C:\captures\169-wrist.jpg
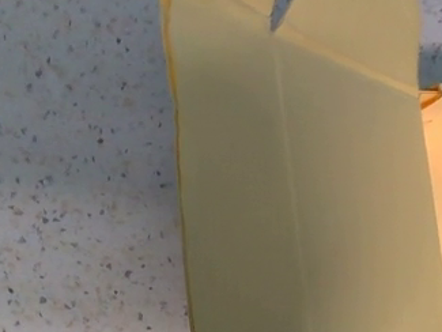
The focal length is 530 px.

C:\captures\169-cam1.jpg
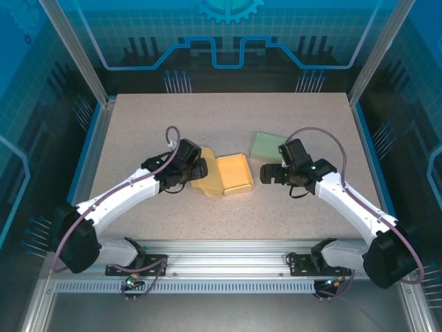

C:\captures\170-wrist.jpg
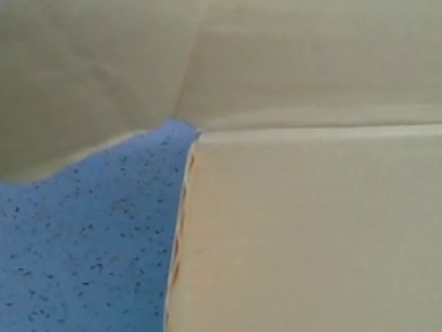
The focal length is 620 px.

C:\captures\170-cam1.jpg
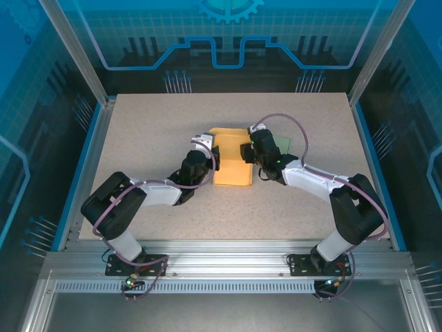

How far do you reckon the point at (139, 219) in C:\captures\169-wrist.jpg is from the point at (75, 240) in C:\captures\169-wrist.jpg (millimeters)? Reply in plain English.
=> I'd say 27 mm.
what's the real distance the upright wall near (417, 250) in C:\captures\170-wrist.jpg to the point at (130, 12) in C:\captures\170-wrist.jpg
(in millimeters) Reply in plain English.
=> That's roughly 70 mm.
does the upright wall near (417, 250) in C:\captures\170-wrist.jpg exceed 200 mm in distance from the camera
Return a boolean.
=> False
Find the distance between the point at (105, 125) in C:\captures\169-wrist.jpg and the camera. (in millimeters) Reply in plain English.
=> It's about 233 mm away.
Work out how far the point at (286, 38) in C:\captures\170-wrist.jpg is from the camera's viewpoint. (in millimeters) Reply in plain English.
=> Around 74 mm.
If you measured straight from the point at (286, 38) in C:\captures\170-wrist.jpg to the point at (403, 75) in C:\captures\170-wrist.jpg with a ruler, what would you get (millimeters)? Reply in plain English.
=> About 21 mm apart.
